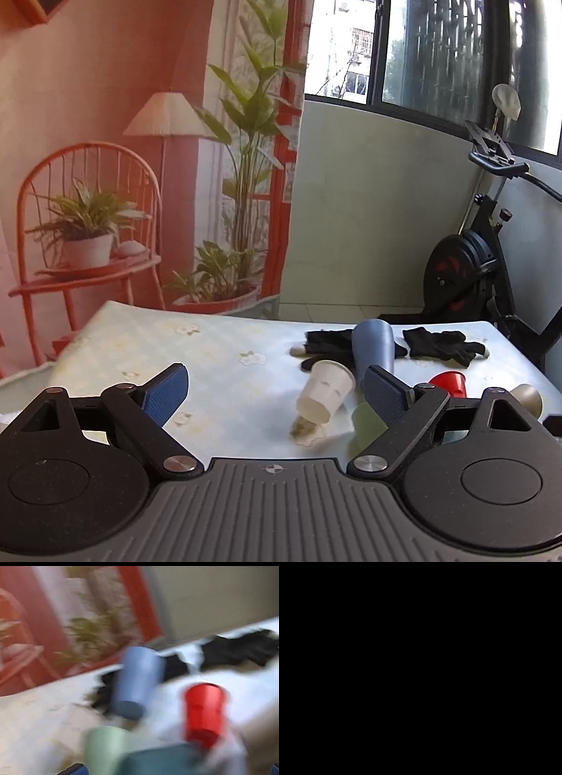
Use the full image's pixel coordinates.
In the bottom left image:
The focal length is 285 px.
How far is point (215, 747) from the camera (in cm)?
36.0
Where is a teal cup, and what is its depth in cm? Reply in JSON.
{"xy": [166, 773], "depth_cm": 28.5}
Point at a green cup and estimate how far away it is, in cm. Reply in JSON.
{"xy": [103, 768], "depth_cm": 31.2}
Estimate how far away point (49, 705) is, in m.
0.547
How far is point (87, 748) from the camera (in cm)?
33.5
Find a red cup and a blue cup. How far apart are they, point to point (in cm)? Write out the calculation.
Red cup: pixel (205, 715), depth ≈ 34.4 cm
Blue cup: pixel (138, 686), depth ≈ 42.4 cm
Gap in the image plane ≈ 10.3 cm
Depth gap = 42.4 − 34.4 = 8.0 cm
Straight-line distance = √(gap in the image plane² + depth gap²) = √(10.3² + 8.0²) = 13.0 cm
